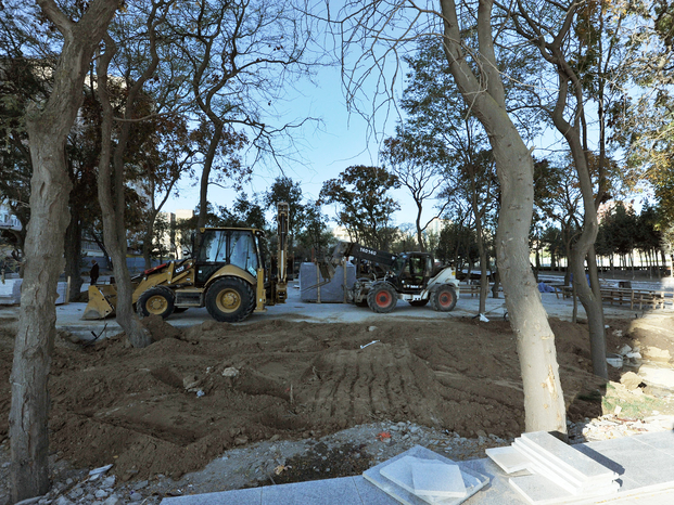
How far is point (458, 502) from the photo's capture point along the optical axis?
231cm

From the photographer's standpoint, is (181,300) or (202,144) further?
(202,144)

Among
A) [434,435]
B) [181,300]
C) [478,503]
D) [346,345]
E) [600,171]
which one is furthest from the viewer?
[181,300]

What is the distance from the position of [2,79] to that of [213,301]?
306 inches

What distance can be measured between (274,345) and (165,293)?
4299 millimetres

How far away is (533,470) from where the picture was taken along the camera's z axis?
2.66 meters

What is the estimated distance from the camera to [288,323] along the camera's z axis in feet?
36.1

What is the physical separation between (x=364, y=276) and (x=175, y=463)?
15.3 metres

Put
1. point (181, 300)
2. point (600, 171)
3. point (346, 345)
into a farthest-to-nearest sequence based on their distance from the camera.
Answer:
point (181, 300)
point (346, 345)
point (600, 171)

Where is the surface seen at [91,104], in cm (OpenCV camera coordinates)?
(-638, -386, 1102)

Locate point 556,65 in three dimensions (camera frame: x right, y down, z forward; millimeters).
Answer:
(3512, -2993, 6536)

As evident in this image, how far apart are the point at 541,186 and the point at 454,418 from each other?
1496 cm

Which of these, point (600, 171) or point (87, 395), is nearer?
point (87, 395)

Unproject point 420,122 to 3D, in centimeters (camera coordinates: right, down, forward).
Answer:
(309, -478, 1521)

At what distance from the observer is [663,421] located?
4899 millimetres

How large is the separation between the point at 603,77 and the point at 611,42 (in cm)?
63

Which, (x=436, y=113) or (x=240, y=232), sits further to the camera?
(x=436, y=113)

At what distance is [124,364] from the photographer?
6.70 m

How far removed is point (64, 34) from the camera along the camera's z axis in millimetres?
3575

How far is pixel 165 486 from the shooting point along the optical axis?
3379 mm

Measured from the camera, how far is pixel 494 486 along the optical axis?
253 centimetres

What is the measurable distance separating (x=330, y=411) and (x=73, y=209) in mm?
13606

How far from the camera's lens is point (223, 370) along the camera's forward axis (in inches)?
249
